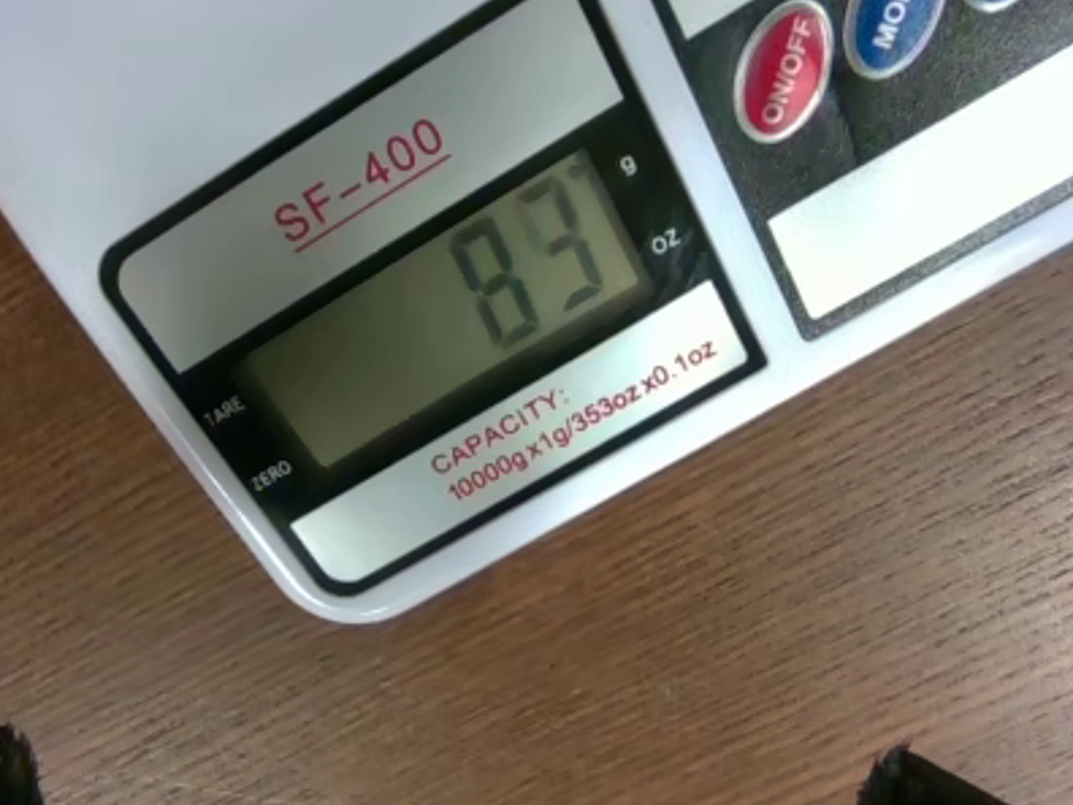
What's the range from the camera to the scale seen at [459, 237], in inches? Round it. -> 4 inches
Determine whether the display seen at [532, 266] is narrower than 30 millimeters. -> yes
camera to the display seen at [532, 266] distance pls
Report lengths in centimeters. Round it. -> 11 centimeters
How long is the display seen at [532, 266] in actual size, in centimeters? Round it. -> 5 centimeters
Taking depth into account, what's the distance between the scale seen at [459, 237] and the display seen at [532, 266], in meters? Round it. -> 0.01 meters
